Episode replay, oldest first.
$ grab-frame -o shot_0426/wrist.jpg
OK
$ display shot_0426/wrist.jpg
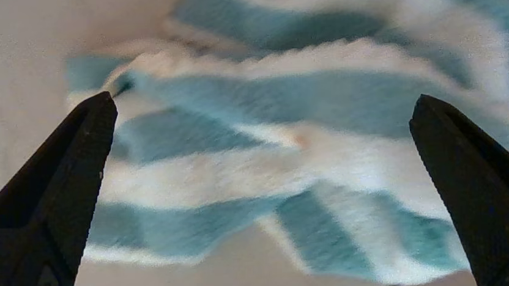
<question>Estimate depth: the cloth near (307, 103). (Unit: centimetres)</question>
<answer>19.9 cm</answer>
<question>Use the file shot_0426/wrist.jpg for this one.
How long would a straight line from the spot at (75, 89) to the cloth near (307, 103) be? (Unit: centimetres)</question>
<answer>16.2 cm</answer>
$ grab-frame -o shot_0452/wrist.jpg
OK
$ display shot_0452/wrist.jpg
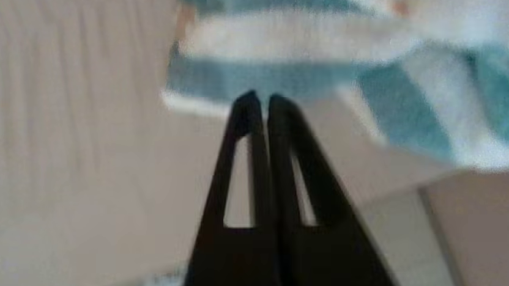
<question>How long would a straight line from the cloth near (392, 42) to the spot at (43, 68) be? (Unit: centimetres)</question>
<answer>25.3 cm</answer>
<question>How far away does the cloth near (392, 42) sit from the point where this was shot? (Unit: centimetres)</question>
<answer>22.7 cm</answer>
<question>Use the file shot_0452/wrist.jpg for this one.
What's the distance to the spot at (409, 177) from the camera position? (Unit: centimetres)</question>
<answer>24.6 cm</answer>
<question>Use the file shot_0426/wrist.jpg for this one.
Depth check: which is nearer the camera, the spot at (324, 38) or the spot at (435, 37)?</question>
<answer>The spot at (435, 37)</answer>
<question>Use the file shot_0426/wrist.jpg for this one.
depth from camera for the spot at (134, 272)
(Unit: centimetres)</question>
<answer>25.7 cm</answer>
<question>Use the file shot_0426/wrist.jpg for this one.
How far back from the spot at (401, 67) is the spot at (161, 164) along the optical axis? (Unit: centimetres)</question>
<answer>5.7 cm</answer>
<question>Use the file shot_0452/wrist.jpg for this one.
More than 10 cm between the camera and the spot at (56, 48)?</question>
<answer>Yes</answer>
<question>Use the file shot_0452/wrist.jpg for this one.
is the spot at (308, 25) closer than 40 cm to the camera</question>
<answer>Yes</answer>
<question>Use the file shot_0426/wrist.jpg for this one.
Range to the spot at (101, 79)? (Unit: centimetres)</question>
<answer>25.3 cm</answer>
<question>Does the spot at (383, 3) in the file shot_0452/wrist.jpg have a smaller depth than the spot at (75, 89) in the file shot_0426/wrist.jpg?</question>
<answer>Yes</answer>
